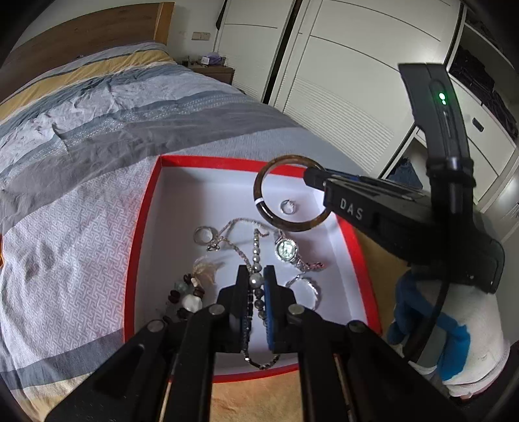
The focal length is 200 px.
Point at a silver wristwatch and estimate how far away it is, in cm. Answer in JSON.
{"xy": [285, 249], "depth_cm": 20.0}
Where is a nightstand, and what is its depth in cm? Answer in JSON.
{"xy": [224, 73], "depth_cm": 126.3}
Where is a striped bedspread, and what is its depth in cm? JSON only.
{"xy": [128, 87], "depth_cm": 45.6}
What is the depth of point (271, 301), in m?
0.085
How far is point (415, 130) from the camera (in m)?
0.667
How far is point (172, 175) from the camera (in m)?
0.208
